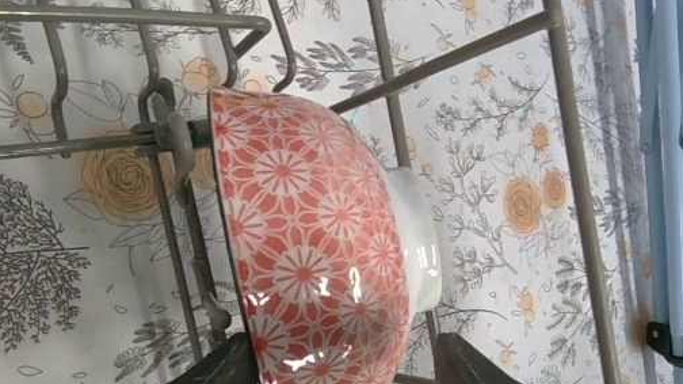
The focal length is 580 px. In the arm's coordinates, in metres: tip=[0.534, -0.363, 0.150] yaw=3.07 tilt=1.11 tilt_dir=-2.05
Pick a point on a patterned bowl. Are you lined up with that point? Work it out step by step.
Patterned bowl: pixel (332, 247)
Spot straight below the gripper: (349, 337)
Gap right in the image ≈ -0.013 m
Gap up in the image ≈ 0.021 m
Image right, in the arm's axes = (cos(yaw), sin(yaw)) = (cos(3.07), sin(3.07)) = (-0.997, 0.072)
Image up, in the arm's axes = (-sin(yaw), cos(yaw)) = (-0.072, -0.997)
Move = gap right * image right + gap up * image up = -0.013 * (-0.997, 0.072) + 0.021 * (-0.072, -0.997) = (0.011, -0.022) m
Goal = tip + move = (0.534, -0.363) + (0.011, -0.022) = (0.545, -0.385) m
Length of the move = sqrt(0.011^2 + (-0.022)^2) = 0.025 m
Lined up (within 0.02 m)? 0.025 >= 0.02, so no
